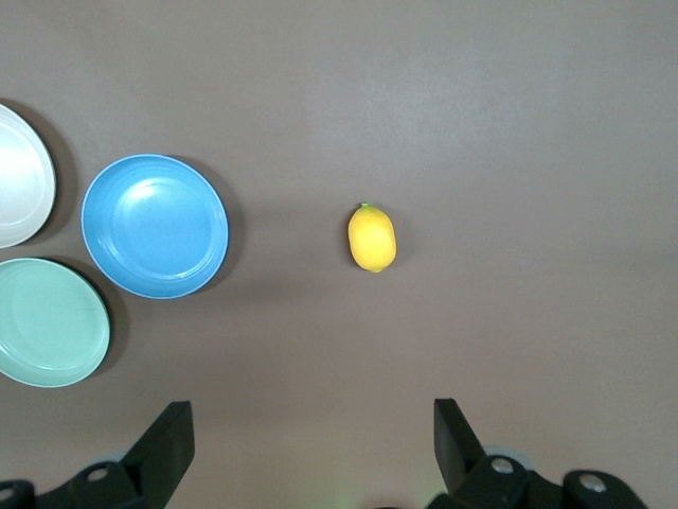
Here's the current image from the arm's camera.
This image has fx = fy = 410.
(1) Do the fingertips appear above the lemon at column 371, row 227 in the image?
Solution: no
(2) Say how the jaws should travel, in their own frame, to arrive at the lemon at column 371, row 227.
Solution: 5.2 cm right / 5.4 cm up / 36.4 cm forward
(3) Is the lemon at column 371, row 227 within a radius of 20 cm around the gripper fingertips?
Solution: no
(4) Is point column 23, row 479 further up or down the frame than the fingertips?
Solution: down
